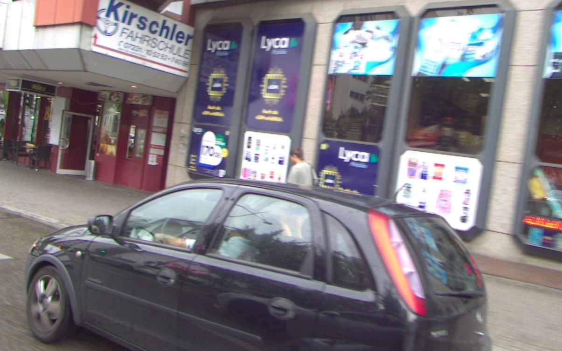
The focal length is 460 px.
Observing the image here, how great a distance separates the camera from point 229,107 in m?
11.1

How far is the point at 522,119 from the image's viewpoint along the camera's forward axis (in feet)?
22.7

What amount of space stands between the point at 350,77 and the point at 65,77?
781cm

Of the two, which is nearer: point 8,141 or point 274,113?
point 274,113

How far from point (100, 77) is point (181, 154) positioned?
259cm

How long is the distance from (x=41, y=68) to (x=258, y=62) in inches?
213

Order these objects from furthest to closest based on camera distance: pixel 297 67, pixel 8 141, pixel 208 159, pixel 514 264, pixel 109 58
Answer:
pixel 8 141 > pixel 208 159 > pixel 109 58 > pixel 297 67 > pixel 514 264

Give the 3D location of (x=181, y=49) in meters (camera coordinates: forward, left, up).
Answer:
(12.13, 2.50, 3.11)

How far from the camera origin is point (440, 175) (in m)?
7.65

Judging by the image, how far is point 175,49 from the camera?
1198 cm

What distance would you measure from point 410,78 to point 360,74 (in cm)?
113

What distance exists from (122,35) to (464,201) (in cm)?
817

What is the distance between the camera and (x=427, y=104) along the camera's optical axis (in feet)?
28.8

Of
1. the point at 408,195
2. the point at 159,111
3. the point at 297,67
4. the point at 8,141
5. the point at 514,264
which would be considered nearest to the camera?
the point at 514,264

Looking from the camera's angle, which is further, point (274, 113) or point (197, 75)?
point (197, 75)

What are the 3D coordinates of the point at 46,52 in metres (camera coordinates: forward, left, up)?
(11.14, 5.29, 2.69)

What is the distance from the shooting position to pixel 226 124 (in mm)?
11143

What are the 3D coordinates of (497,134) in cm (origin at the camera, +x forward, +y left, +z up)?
(707, -348, 63)

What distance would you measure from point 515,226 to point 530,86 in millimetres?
2149

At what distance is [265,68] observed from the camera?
10371 millimetres

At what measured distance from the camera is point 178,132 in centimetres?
1257

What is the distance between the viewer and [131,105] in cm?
1528

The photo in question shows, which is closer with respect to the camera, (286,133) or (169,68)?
(286,133)
